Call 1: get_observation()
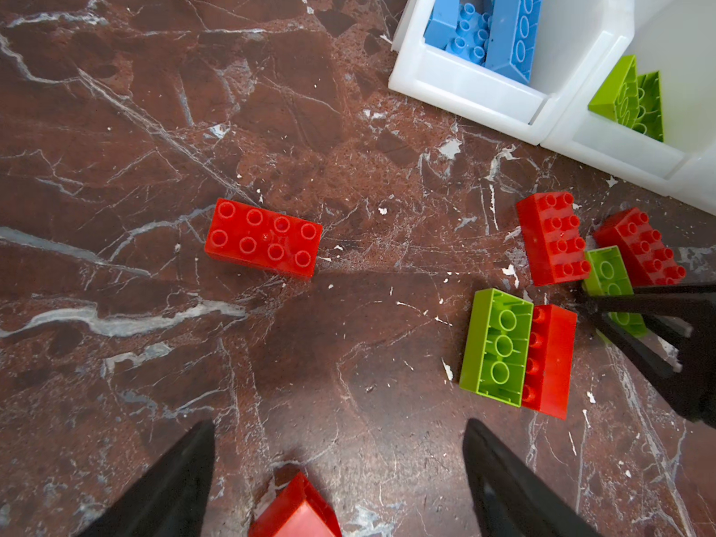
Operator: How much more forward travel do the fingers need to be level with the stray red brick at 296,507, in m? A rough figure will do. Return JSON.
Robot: {"value_m": 0.02}
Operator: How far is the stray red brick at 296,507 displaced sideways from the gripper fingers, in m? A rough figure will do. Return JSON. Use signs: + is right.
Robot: {"right_m": -0.02}
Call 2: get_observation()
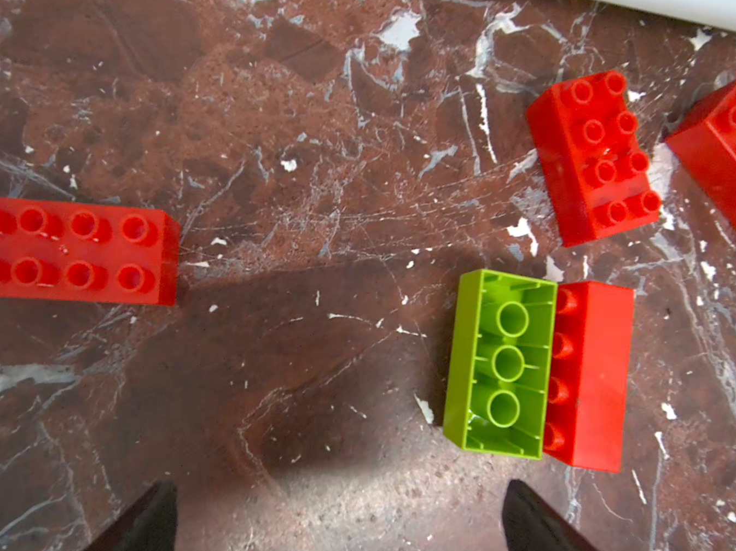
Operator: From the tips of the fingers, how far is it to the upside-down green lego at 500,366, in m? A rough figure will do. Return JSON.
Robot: {"value_m": 0.09}
